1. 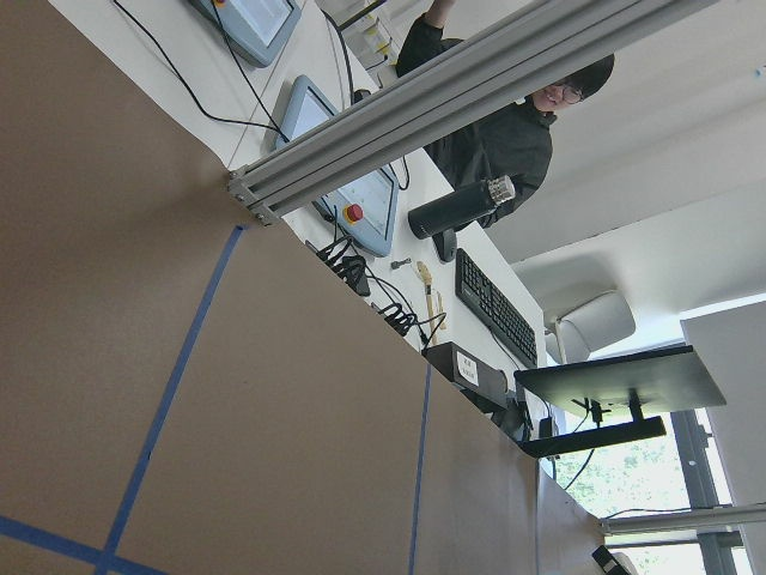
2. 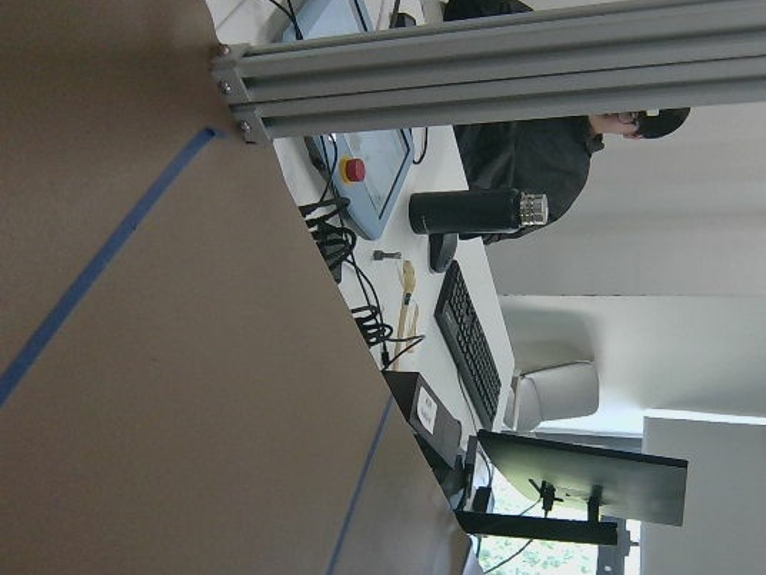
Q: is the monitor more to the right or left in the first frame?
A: Left.
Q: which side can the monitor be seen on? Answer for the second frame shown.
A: Right.
